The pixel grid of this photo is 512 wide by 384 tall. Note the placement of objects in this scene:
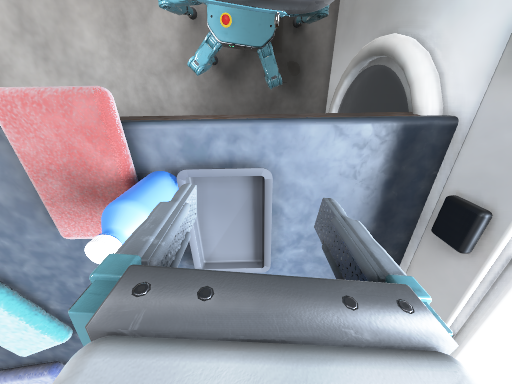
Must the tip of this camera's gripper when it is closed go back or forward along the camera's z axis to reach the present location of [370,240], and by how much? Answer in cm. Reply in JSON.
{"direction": "back", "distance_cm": 4.7}

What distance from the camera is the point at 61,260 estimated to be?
561 mm

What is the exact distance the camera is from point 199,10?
3.212 feet

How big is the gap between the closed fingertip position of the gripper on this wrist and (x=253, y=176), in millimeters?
307

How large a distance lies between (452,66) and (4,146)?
0.982m

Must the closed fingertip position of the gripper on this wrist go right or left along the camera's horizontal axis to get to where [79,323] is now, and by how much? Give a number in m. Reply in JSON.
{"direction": "left", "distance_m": 0.055}

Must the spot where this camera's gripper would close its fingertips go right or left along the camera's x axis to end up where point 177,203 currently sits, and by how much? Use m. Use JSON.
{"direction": "left", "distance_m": 0.048}

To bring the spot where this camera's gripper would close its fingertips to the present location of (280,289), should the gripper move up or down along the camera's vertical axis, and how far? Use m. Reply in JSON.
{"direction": "down", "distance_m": 0.018}

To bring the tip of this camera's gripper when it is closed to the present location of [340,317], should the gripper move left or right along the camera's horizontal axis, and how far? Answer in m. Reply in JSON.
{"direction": "right", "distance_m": 0.021}

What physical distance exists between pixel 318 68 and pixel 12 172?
1.287 m

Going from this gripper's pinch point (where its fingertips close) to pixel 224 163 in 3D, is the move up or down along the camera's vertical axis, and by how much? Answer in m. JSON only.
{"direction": "up", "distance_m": 0.076}

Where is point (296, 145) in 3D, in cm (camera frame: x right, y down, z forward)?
(8.9, -10.2, 43.0)

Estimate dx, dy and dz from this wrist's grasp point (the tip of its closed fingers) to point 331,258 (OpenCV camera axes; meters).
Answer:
(0.045, 0.030, -0.030)

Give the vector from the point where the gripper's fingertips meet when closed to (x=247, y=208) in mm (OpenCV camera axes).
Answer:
(-24, 30, 340)

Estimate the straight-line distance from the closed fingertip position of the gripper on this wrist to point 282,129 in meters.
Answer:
0.303

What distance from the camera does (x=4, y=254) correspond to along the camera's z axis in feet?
1.797

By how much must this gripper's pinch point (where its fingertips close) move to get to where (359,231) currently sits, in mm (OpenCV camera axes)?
(57, 11, -41)

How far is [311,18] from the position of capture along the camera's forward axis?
0.861m

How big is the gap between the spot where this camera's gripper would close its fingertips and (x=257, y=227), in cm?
37.5

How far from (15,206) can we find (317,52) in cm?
135.1
